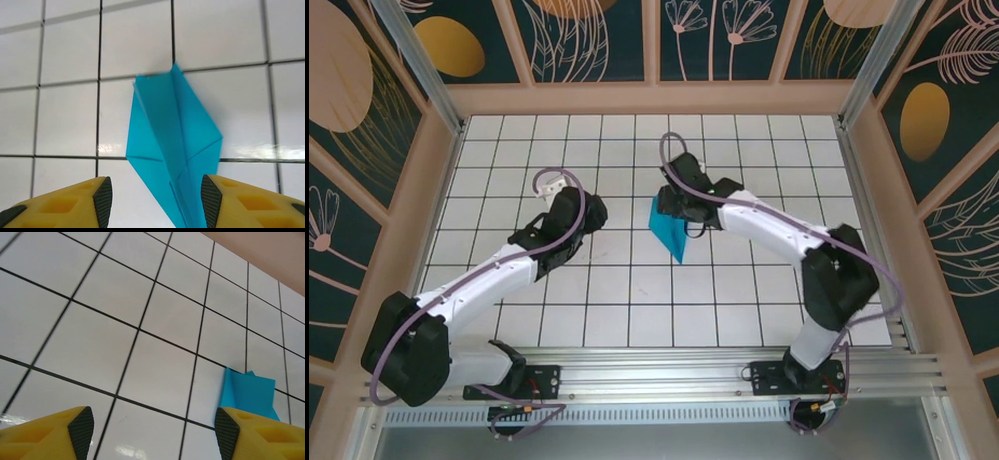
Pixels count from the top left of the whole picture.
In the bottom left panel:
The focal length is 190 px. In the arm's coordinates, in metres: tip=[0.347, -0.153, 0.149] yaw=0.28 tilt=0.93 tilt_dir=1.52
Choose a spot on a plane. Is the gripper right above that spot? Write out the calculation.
Plane: at (250, 391)
Going straight down, the gripper lands at: (102, 421)
Gap right in the picture ≈ 0.211 m
Gap up in the picture ≈ 0.044 m
Picture right, in the arm's axes = (cos(yaw), sin(yaw)) = (cos(0.28), sin(0.28)) = (0.961, 0.276)
Picture up, in the arm's axes = (-sin(yaw), cos(yaw)) = (-0.276, 0.961)
Move = gap right * picture right + gap up * picture up = 0.211 * (0.961, 0.276) + 0.044 * (-0.276, 0.961) = (0.191, 0.101) m
Target = tip + move = (0.347, -0.153) + (0.191, 0.101) = (0.538, -0.052) m
Length of the move = sqrt(0.191^2 + 0.101^2) = 0.216 m
Lined up (within 0.02 m)? 0.216 >= 0.02, so no
